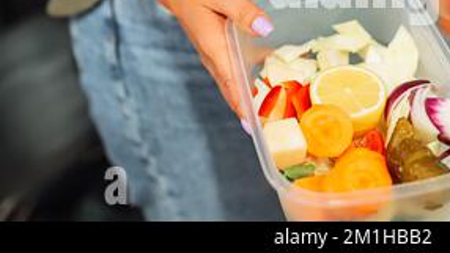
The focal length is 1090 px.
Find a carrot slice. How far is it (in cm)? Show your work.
Location: (357, 172)
Endpoints: (324, 179), (386, 167)
Span in pixels = sqrt((386 - 324)^2 + (179 - 167)^2) = 63 px
True span ≈ 4.1 cm
Depth = focal length * true span / span in pixels = 1090 * 4.1 / 63 = 70.9 cm
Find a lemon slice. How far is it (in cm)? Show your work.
Location: (351, 95)
Endpoints: (317, 76), (383, 112)
Span in pixels = sqrt((383 - 317)^2 + (112 - 76)^2) = 75 px
True span ≈ 5.4 cm
Depth = focal length * true span / span in pixels = 1090 * 5.4 / 75 = 78.5 cm
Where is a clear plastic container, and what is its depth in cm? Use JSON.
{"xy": [383, 29], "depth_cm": 87.9}
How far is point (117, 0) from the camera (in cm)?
97.0
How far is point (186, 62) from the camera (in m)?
0.981
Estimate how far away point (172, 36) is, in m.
0.968
